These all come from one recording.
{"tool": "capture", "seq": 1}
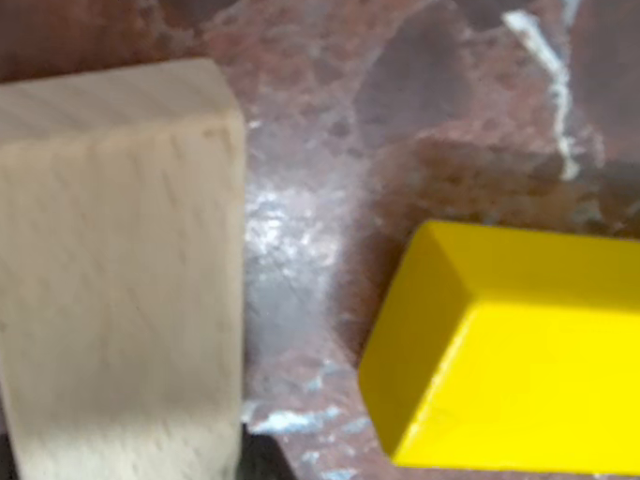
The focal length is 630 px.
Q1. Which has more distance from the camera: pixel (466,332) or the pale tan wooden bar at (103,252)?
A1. pixel (466,332)

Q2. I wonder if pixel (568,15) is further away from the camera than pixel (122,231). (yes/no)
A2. yes

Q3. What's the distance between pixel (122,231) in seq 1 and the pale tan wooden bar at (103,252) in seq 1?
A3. approx. 0.3 centimeters

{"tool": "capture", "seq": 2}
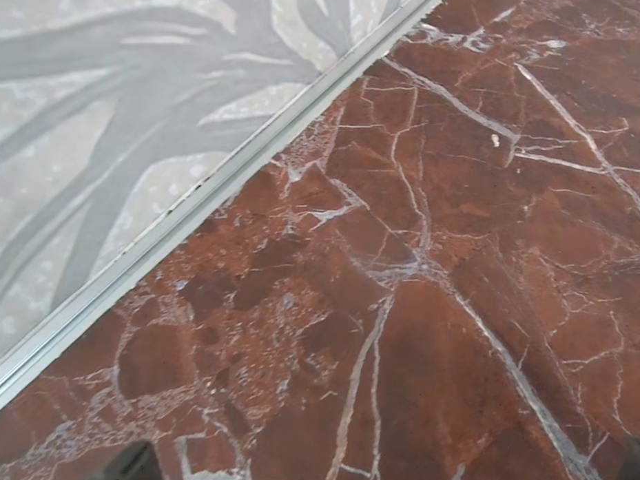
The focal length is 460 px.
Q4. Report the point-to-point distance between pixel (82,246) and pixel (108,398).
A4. approx. 10.9 centimeters

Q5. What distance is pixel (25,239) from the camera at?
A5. approx. 27.7 centimeters

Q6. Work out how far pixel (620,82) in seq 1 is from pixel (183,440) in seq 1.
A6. approx. 7.0 centimeters

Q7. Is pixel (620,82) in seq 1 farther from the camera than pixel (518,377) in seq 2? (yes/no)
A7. no

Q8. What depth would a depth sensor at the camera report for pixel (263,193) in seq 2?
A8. approx. 26.7 centimeters

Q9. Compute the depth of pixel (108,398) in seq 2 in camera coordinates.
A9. approx. 23.0 centimeters

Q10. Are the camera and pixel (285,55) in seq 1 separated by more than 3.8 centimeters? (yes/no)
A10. yes

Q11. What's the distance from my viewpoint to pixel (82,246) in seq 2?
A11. approx. 30.5 centimeters

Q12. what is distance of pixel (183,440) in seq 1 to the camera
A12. approx. 8.4 centimeters

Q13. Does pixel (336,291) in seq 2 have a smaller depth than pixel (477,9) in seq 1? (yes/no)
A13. no

